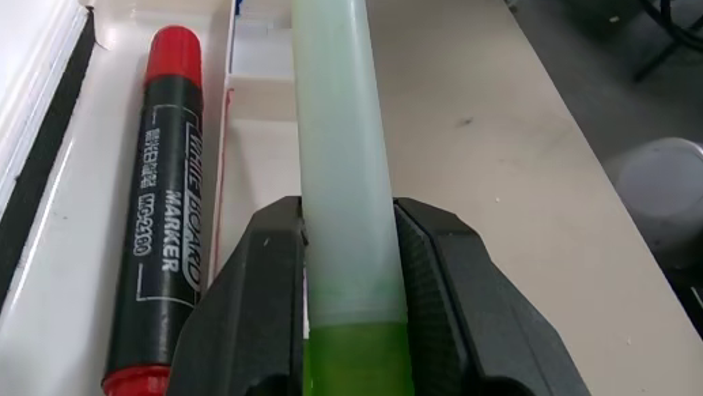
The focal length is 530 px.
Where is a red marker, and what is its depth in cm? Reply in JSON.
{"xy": [154, 261], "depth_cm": 11.7}
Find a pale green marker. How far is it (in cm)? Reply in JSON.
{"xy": [339, 168], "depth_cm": 9.2}
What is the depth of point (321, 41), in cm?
10.4
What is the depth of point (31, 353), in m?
0.122
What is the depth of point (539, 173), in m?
0.180
